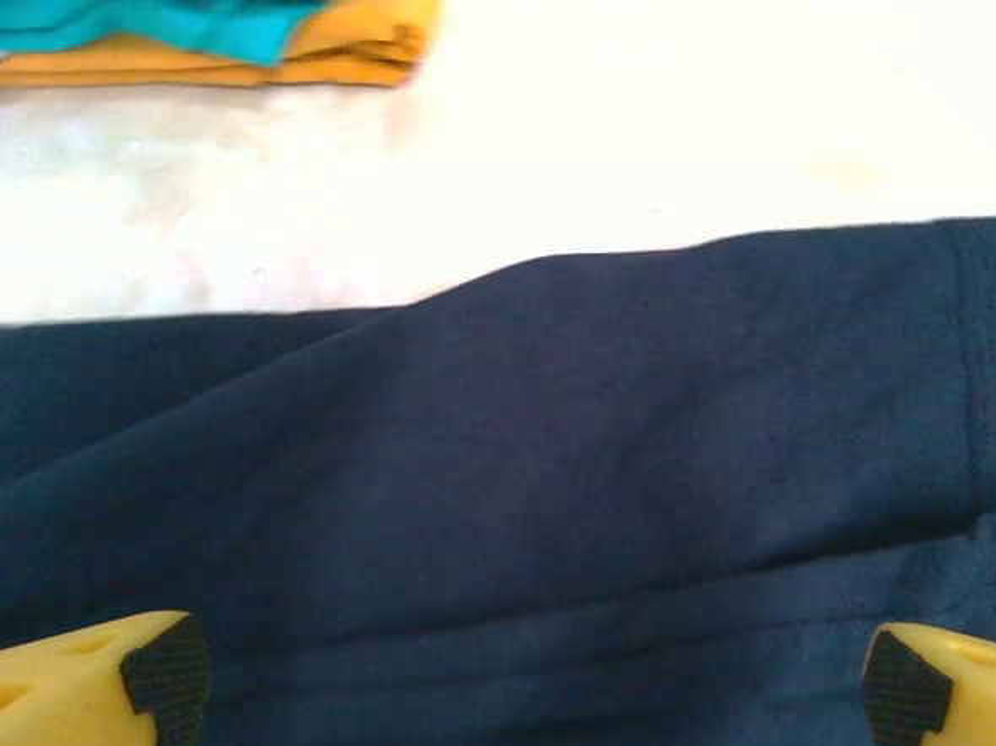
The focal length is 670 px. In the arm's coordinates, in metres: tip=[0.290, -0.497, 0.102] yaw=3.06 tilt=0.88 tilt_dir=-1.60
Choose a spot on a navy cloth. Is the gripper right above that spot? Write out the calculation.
Navy cloth: pixel (561, 532)
Going straight down, the gripper lands at: (552, 676)
Gap right in the picture ≈ 0.002 m
Gap up in the picture ≈ 0.036 m
Picture right, in the arm's axes = (cos(yaw), sin(yaw)) = (cos(3.06), sin(3.06)) = (-0.997, 0.082)
Picture up, in the arm's axes = (-sin(yaw), cos(yaw)) = (-0.082, -0.997)
Move = gap right × picture right + gap up × picture up = 0.002 × (-0.997, 0.082) + 0.036 × (-0.082, -0.997) = (-0.005, -0.036) m
Goal = tip + move = (0.290, -0.497) + (-0.005, -0.036) = (0.285, -0.533) m
Length of the move = √((-0.005)² + (-0.036)²) = 0.036 m
Lined up (within 0.02 m)? 0.036 ≥ 0.02, so no
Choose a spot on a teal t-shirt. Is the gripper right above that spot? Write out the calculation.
Teal t-shirt: pixel (238, 29)
Going straight down, the gripper lands at: (552, 676)
Gap right in the picture ≈ -0.102 m
Gap up in the picture ≈ 0.197 m
Picture right, in the arm's axes = (cos(yaw), sin(yaw)) = (cos(3.06), sin(3.06)) = (-0.997, 0.082)
Picture up, in the arm's axes = (-sin(yaw), cos(yaw)) = (-0.082, -0.997)
Move = gap right × picture right + gap up × picture up = -0.102 × (-0.997, 0.082) + 0.197 × (-0.082, -0.997) = (0.086, -0.205) m
Goal = tip + move = (0.290, -0.497) + (0.086, -0.205) = (0.376, -0.702) m
Length of the move = √(0.086² + (-0.205)²) = 0.222 m
Lined up (within 0.02 m)? 0.222 ≥ 0.02, so no
